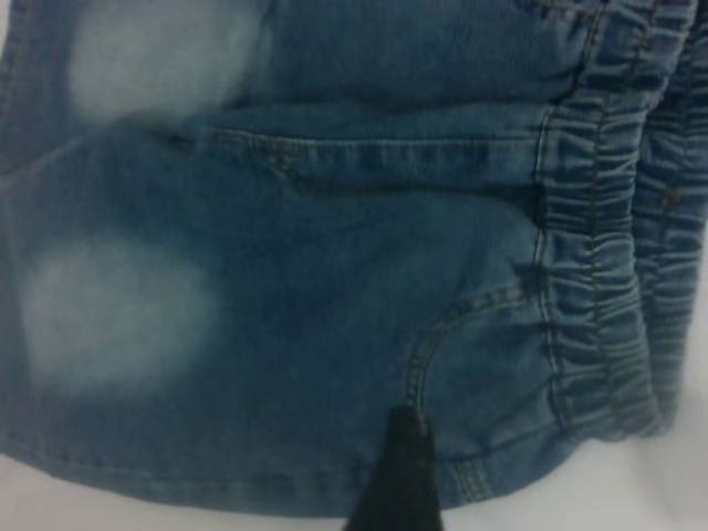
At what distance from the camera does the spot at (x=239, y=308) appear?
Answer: ~39.5 cm
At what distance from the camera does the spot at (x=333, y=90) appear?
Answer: ~38.7 cm
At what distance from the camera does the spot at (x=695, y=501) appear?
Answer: ~29.5 cm
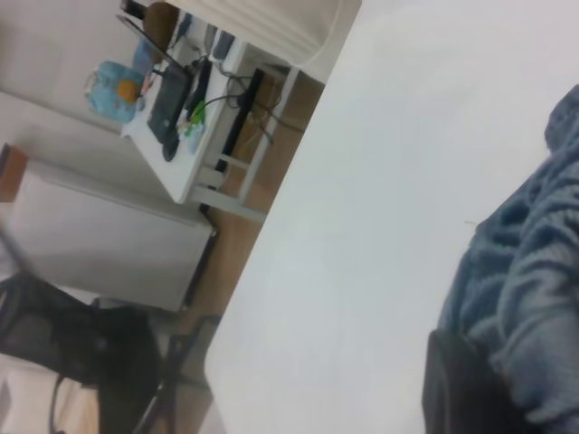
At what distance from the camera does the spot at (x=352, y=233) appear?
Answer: ~59.5 cm
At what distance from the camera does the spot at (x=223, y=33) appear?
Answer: ~165.9 cm
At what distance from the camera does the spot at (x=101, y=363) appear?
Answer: ~289.9 cm
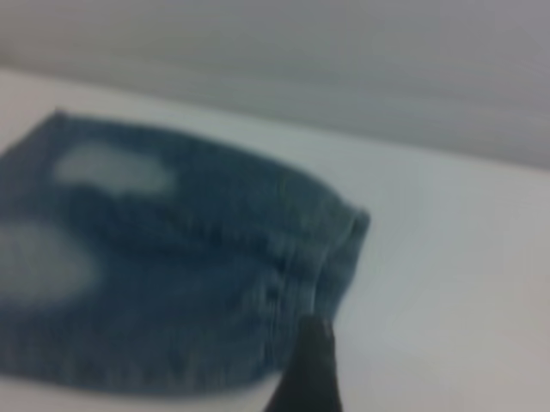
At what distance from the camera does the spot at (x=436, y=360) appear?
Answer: ~51.1 cm
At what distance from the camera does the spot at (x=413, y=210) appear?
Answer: ~66.2 cm
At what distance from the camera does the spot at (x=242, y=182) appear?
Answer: ~68.2 cm
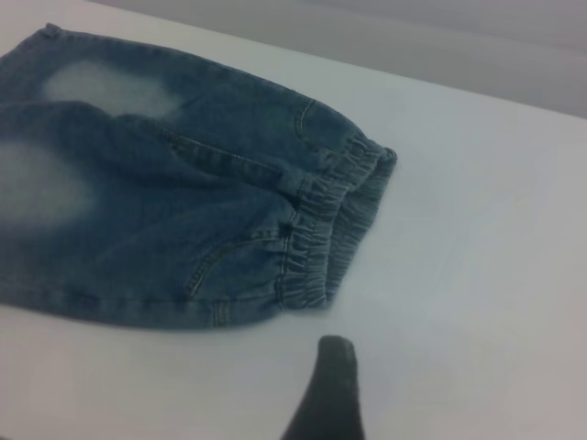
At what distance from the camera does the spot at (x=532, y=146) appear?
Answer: ~65.3 cm
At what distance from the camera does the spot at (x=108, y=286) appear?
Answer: ~48.4 cm
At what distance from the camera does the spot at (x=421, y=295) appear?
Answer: ~50.8 cm
